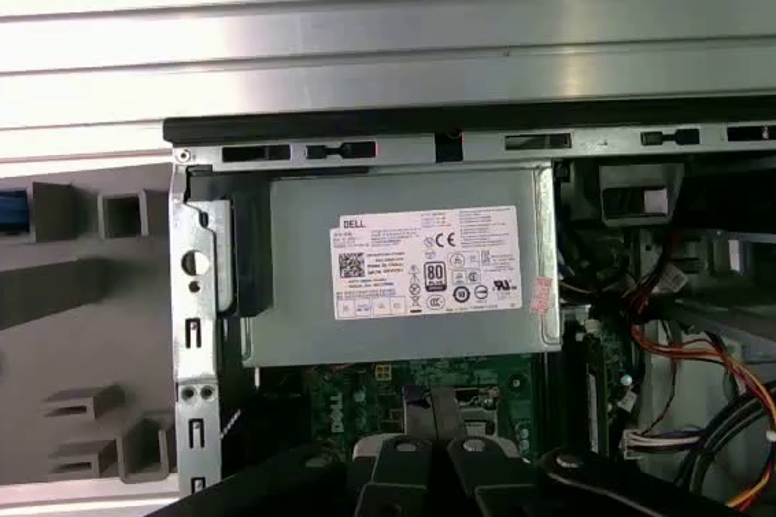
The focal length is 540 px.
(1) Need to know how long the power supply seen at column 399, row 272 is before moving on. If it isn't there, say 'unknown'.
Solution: roughly 4.6 inches
